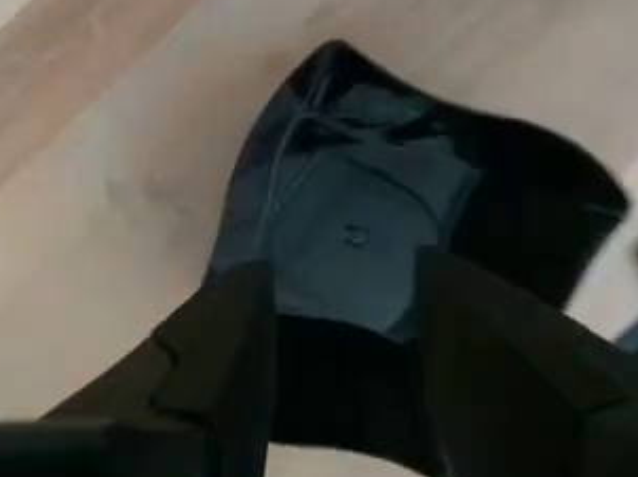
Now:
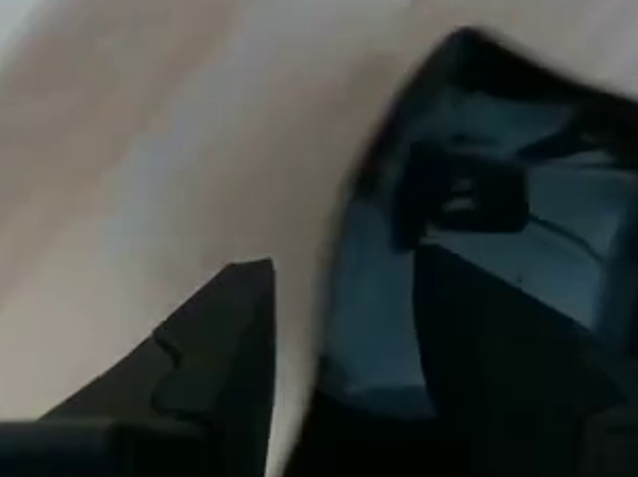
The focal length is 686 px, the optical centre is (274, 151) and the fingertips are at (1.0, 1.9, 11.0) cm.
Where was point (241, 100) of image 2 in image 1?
[181, 73]
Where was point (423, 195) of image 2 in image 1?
[299, 156]
